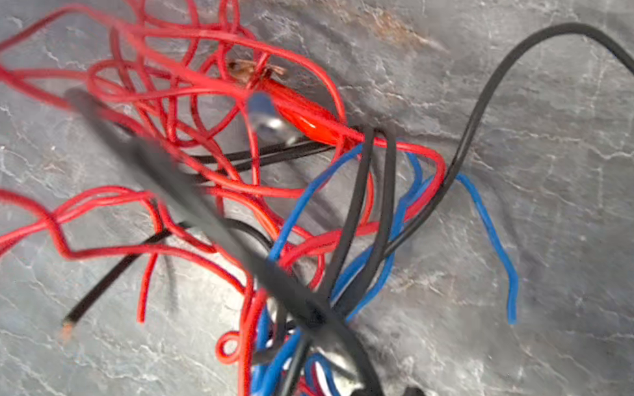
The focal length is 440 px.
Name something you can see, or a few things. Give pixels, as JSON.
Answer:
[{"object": "black cable", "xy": [365, 363]}]

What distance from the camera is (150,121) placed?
0.674ft

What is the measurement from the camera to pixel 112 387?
0.715 ft

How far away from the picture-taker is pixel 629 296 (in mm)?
134

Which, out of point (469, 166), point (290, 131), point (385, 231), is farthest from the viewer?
point (290, 131)

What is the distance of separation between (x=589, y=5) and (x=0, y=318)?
0.296m

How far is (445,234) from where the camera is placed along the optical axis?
0.520 feet

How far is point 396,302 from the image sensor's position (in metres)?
0.166

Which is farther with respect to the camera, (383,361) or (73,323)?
(73,323)

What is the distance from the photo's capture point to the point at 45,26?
243 mm

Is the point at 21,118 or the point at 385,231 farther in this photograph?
the point at 21,118

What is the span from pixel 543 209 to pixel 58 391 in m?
0.228

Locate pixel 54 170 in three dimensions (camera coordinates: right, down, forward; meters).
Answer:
(-0.125, -0.014, 0.237)

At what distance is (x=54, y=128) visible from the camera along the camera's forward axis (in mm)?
238

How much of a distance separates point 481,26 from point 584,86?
4.2 centimetres

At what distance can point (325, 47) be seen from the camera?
18.0cm

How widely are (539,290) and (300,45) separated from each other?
0.426ft

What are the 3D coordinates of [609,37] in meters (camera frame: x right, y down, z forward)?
(0.102, -0.052, 0.136)
